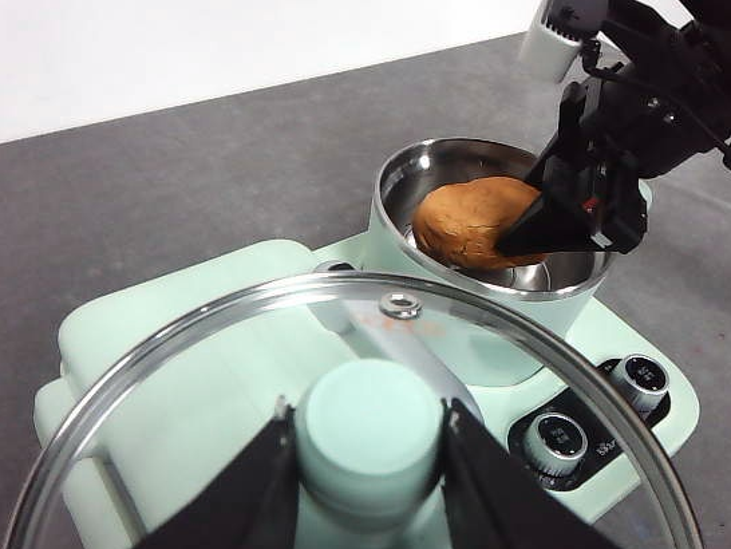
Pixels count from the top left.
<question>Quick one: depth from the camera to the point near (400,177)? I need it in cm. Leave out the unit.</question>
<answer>41.8</answer>
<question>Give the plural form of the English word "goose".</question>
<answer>Geese</answer>
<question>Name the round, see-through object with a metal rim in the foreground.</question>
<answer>A glass pot lid</answer>
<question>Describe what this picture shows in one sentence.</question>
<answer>A robot gripper holds a glass lid over a mint-green countertop cooker while another black gripper handles a brown-orange, bread-like item in a metal-lined pot.</answer>
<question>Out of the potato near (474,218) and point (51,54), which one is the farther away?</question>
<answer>point (51,54)</answer>
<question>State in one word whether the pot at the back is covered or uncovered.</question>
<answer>Uncovered</answer>
